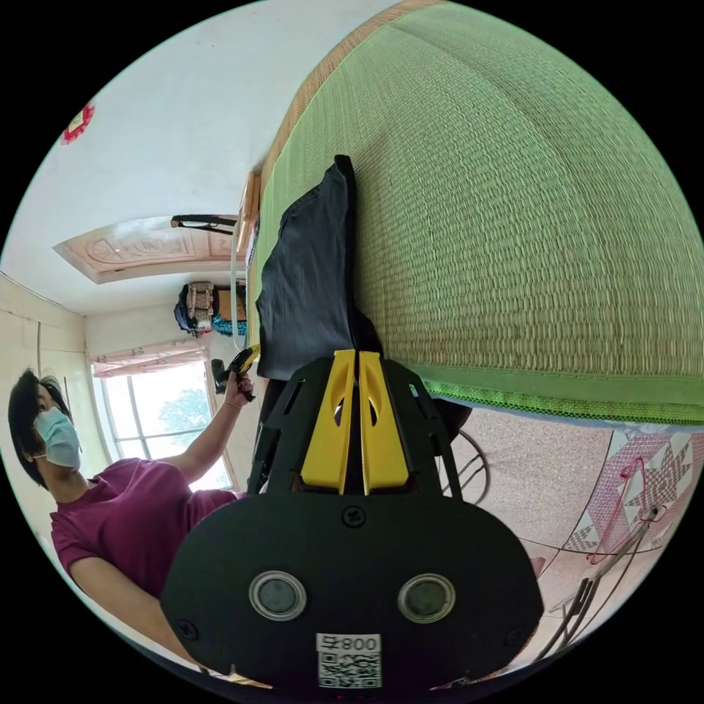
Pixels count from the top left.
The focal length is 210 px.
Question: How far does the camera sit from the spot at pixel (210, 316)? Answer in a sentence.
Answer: The range from the camera to the spot at pixel (210, 316) is 261.2 centimeters.

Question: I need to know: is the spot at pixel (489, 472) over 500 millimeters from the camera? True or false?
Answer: True

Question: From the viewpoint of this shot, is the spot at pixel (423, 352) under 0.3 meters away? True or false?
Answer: True

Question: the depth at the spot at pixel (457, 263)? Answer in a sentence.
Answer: From the lens, the spot at pixel (457, 263) is about 14.8 centimeters away.

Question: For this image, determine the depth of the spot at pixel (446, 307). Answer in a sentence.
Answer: The distance between the lens and the spot at pixel (446, 307) is 16.2 centimeters.

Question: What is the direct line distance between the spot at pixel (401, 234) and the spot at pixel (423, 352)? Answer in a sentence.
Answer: The segment joining the spot at pixel (401, 234) and the spot at pixel (423, 352) has a length of 13.0 centimeters.

